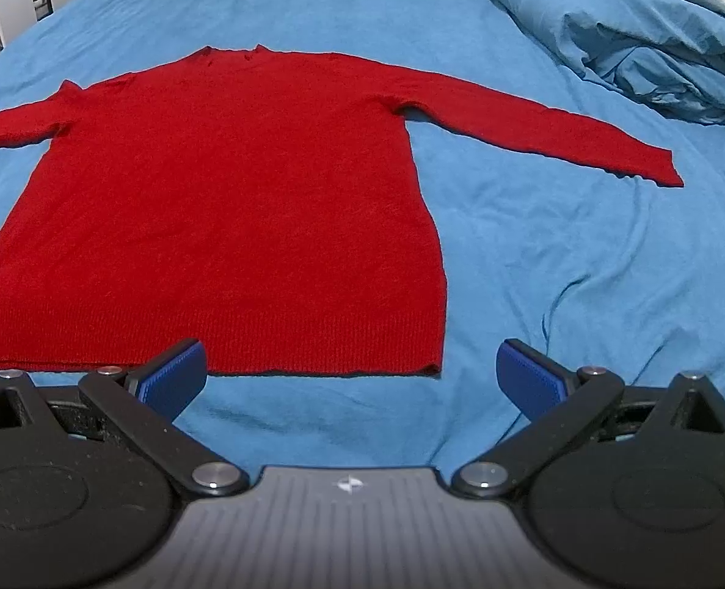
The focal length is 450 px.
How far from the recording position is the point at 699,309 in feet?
1.06

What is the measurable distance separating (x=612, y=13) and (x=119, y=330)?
83.3 cm

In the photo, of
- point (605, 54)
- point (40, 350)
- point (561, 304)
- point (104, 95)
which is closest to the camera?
point (40, 350)

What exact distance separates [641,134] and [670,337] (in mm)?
392

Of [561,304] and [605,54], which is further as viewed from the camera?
[605,54]

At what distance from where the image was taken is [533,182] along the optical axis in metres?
0.41

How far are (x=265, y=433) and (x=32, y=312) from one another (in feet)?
0.62

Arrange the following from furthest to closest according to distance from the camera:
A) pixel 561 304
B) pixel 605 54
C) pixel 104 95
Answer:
pixel 605 54 → pixel 104 95 → pixel 561 304

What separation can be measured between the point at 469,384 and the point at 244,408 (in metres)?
0.13

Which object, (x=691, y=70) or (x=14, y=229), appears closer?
(x=14, y=229)

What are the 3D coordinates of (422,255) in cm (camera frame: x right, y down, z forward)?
(4.3, -2.8, 32.2)

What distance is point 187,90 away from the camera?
47.3 centimetres

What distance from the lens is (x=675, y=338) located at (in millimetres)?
305

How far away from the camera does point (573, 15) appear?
0.61 meters

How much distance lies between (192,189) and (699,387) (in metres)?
0.36

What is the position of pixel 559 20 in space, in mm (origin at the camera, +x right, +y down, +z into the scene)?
(356, -472, 637)

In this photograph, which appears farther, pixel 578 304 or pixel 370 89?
pixel 370 89

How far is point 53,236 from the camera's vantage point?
30.5cm

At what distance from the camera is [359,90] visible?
484 mm

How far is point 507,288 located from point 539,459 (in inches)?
10.62

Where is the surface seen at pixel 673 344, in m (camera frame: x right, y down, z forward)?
(0.250, 0.047, 0.302)

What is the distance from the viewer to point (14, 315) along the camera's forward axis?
10.02 inches

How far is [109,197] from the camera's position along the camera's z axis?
0.34 metres
